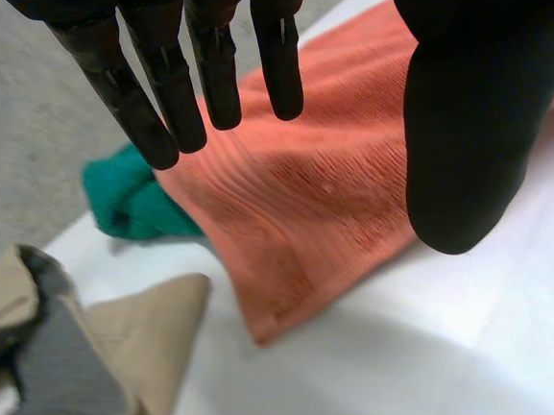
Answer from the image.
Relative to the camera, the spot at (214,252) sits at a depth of 27.1cm.
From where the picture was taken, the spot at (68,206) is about 53.6cm away.
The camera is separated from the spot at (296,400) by 15.1cm.
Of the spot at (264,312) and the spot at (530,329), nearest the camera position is the spot at (530,329).
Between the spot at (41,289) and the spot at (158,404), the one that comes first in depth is the spot at (158,404).
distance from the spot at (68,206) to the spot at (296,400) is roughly 49.8cm
